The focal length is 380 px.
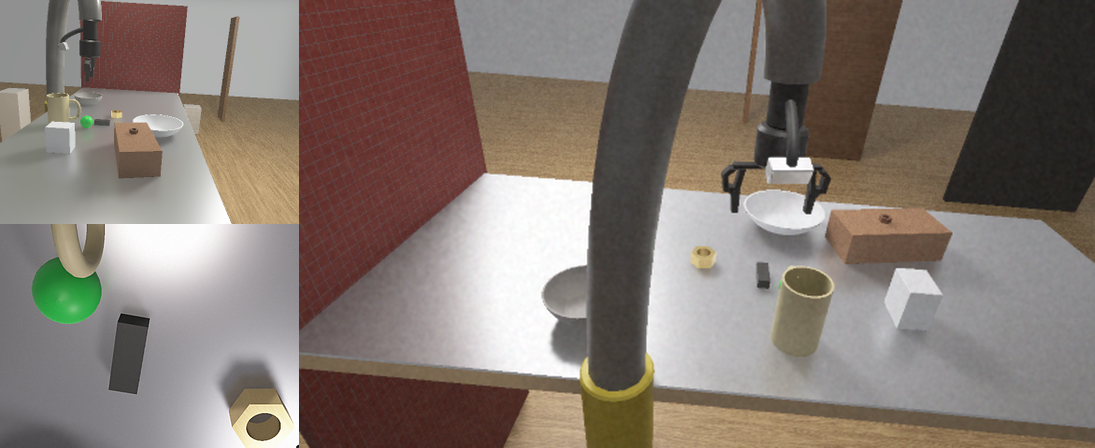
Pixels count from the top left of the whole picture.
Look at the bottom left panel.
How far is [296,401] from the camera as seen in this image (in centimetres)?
27.7

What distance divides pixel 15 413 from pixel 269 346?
19.7 centimetres

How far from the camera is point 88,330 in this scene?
26.5 cm

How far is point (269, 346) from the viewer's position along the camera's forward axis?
260 mm

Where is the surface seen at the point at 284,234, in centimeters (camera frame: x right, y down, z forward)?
(8.3, -6.3, 22.8)

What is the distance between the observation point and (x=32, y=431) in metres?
0.305

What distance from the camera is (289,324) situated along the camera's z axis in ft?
0.826

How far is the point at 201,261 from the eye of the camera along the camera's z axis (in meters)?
0.239

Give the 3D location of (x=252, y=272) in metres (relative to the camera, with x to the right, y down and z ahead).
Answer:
(0.066, -0.041, 0.239)

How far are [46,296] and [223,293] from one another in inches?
4.36

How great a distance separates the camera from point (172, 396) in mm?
282

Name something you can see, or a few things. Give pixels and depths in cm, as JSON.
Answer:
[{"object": "ball", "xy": [65, 293], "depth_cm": 21.2}, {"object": "nut", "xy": [266, 429], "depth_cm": 27.8}, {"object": "block", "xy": [128, 353], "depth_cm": 25.2}]

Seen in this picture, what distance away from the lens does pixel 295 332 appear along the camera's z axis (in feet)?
0.833
